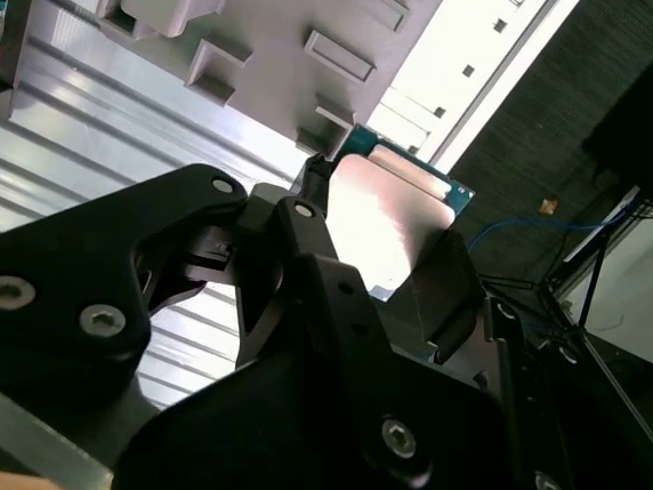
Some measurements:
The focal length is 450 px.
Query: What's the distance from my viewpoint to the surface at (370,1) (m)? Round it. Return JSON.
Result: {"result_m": 0.33}
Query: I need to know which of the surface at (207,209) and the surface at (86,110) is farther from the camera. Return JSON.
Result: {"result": "surface at (86,110)"}
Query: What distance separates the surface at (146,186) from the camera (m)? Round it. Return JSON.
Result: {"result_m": 0.10}
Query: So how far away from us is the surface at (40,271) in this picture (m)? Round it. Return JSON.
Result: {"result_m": 0.07}
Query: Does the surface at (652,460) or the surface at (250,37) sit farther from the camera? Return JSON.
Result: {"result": "surface at (250,37)"}
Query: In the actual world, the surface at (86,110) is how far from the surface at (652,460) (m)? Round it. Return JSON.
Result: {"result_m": 0.43}
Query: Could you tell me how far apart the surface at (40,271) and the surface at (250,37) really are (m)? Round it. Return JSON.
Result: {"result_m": 0.33}
